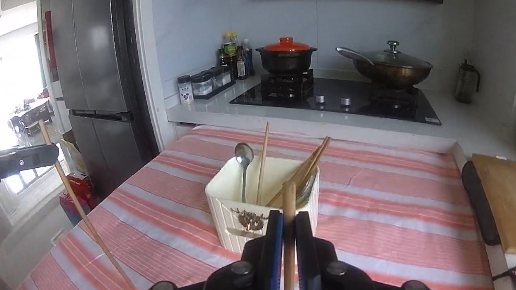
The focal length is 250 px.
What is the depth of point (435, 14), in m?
0.922
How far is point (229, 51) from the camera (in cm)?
118.6
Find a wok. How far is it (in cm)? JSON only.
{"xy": [395, 69], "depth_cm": 76.4}
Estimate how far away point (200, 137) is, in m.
0.802
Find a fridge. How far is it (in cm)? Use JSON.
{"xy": [97, 63], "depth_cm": 87.5}
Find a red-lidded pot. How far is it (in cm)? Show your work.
Location: (288, 55)
Opposite edges: (260, 55), (311, 55)
Size in the image = 311 − 260 = 51 px
Physical size ≈ 20.4 cm
Distance from the camera = focal length × physical size / size in the image = 250 × 20.4 / 51 = 100.0 cm
